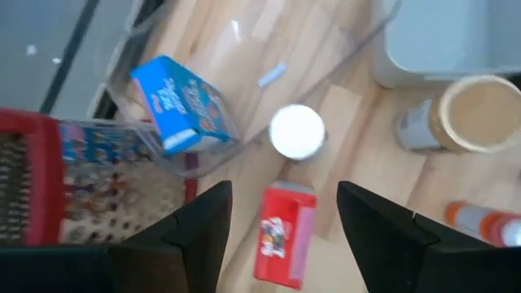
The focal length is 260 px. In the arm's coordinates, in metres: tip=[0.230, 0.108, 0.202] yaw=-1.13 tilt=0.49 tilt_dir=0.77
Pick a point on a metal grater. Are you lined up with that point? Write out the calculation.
Metal grater: at (15, 168)
Spot straight below the gripper: (297, 186)
Gap right in the picture ≈ -0.169 m
Gap up in the picture ≈ 0.012 m
Picture right, in the arm's axes = (cos(yaw), sin(yaw)) = (cos(-1.13), sin(-1.13)) = (0.427, -0.904)
Picture up, in the arm's axes = (-sin(yaw), cos(yaw)) = (0.904, 0.427)
Move = gap right × picture right + gap up × picture up = -0.169 × (0.427, -0.904) + 0.012 × (0.904, 0.427) = (-0.061, 0.158) m
New position = tip + move = (0.230, 0.108) + (-0.061, 0.158) = (0.169, 0.266) m
Distance to move = √((-0.061)² + 0.158²) = 0.169 m
Lined up (within 0.02 m)? 0.169 ≥ 0.02, so no
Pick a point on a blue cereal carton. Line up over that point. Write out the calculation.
Blue cereal carton: at (181, 98)
Spot straight below the gripper: (297, 186)
Gap right in the picture ≈ -0.092 m
Gap up in the picture ≈ 0.071 m
Picture right, in the arm's axes = (cos(yaw), sin(yaw)) = (cos(-1.13), sin(-1.13)) = (0.427, -0.904)
Picture up, in the arm's axes = (-sin(yaw), cos(yaw)) = (0.904, 0.427)
Move = gap right × picture right + gap up × picture up = -0.092 × (0.427, -0.904) + 0.071 × (0.904, 0.427) = (0.025, 0.113) m
New position = tip + move = (0.230, 0.108) + (0.025, 0.113) = (0.255, 0.221) m
Distance to move = √(0.025² + 0.113²) = 0.116 m
Lined up before the move (within 0.02 m)? 0.116 ≥ 0.02, so no
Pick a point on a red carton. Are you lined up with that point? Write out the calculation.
Red carton: at (290, 198)
Spot straight below the gripper: (297, 186)
Gap right in the picture ≈ -0.006 m
Gap up in the picture ≈ -0.010 m
Picture right, in the arm's axes = (cos(yaw), sin(yaw)) = (cos(-1.13), sin(-1.13)) = (0.427, -0.904)
Picture up, in the arm's axes = (-sin(yaw), cos(yaw)) = (0.904, 0.427)
Move = gap right × picture right + gap up × picture up = -0.006 × (0.427, -0.904) + (-0.010) × (0.904, 0.427) = (-0.012, 0.001) m
New position = tip + move = (0.230, 0.108) + (-0.012, 0.001) = (0.218, 0.109) m
Distance to move = √((-0.012)² + 0.001²) = 0.012 m
Lined up (within 0.02 m)? 0.012 < 0.02, so yes
